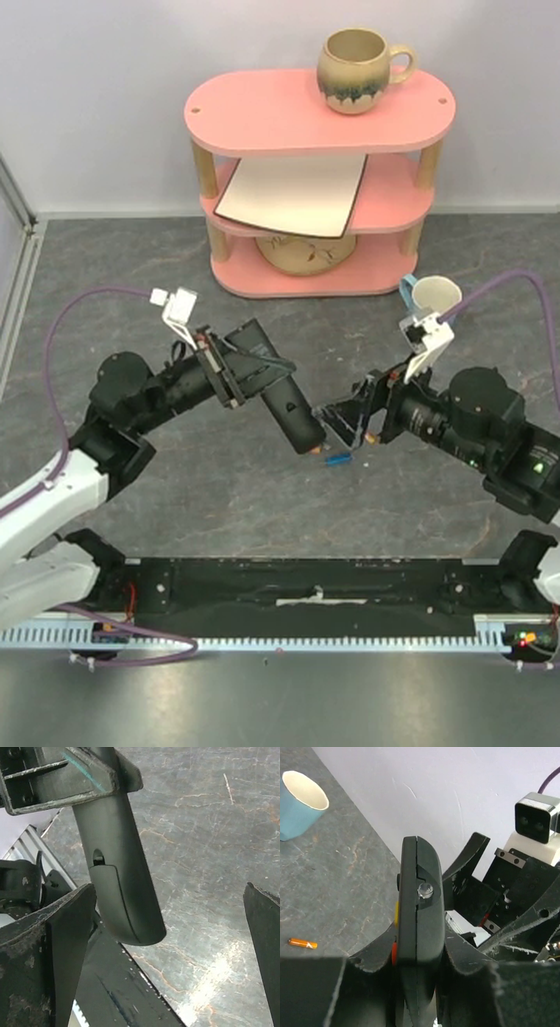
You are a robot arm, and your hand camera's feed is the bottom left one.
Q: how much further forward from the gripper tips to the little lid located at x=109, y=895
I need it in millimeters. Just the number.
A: 14
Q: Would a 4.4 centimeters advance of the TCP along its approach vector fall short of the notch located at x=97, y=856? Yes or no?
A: no
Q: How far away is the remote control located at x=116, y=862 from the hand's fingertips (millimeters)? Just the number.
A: 41
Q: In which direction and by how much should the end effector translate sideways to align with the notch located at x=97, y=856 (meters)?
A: 0.045 left
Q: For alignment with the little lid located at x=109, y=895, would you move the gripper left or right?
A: left
